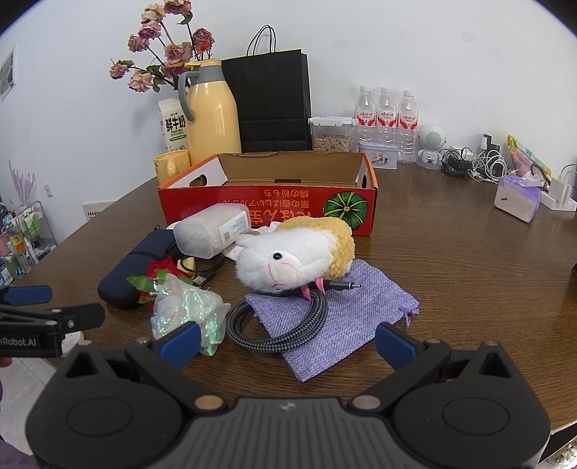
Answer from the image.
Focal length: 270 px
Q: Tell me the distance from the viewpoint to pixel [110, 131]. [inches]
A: 34.2 inches
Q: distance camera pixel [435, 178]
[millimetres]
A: 595 millimetres
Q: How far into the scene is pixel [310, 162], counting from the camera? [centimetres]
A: 52.8 centimetres
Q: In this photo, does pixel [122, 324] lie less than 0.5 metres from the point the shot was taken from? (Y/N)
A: Y
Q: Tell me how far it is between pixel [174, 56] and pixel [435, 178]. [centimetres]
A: 75.2 centimetres
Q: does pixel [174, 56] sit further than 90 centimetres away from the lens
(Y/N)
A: N
